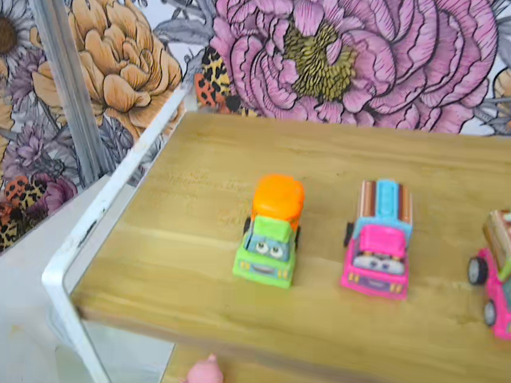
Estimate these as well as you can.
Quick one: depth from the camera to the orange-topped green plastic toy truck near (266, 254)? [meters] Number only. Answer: 0.198
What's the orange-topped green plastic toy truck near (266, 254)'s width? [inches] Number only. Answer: 1.1
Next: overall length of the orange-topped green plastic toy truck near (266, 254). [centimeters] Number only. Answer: 5.3
